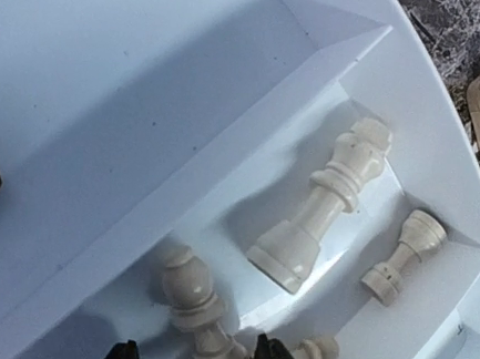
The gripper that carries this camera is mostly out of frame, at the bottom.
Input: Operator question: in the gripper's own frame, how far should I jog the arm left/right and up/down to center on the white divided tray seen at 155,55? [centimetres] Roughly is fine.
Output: 1 cm to the left and 7 cm up.
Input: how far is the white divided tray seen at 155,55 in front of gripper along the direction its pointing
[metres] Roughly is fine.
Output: 0.03 m.
